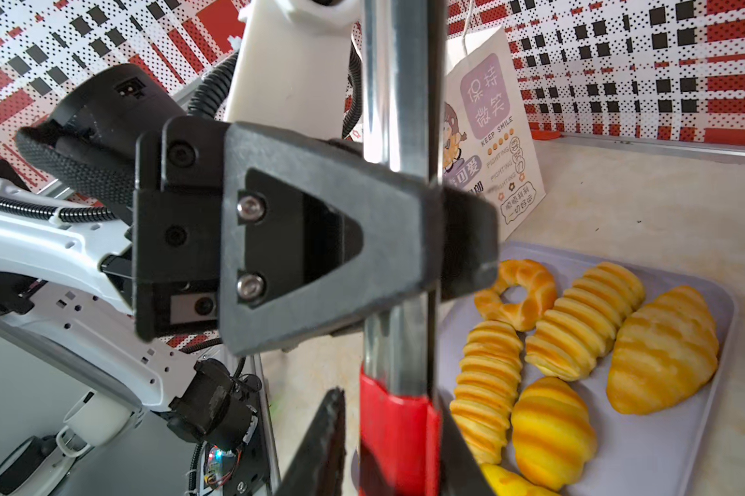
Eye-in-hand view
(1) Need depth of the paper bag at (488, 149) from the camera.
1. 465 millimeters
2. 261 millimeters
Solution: 1
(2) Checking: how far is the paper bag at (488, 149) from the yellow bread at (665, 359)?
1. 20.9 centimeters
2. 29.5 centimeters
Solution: 2
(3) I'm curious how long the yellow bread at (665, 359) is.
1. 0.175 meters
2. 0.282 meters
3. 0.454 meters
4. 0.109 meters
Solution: 4
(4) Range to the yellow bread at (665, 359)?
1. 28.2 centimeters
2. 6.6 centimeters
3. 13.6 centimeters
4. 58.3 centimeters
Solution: 1
